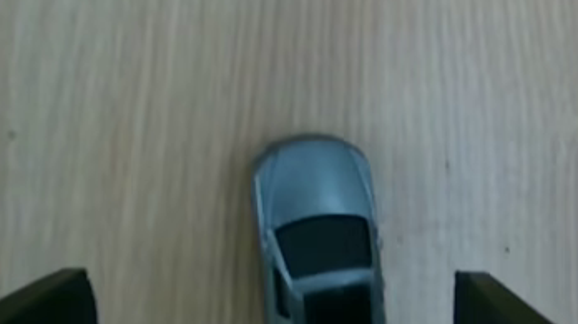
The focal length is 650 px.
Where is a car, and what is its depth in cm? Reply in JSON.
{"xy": [313, 181], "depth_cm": 13.7}
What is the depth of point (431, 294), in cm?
15.8
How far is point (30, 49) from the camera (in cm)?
14.1
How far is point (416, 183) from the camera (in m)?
0.160
